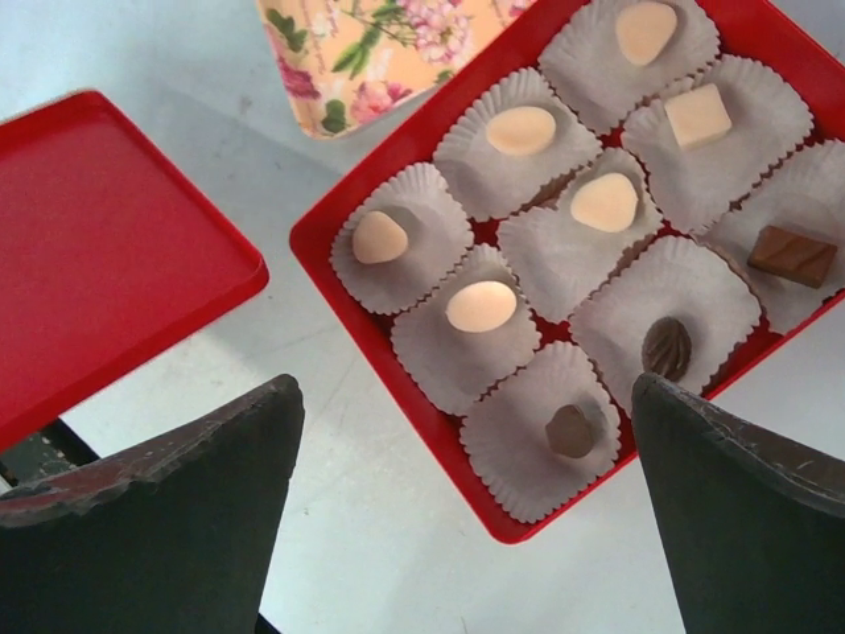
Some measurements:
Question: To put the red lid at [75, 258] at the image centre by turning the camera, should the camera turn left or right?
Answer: Left

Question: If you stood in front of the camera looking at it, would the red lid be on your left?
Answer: No

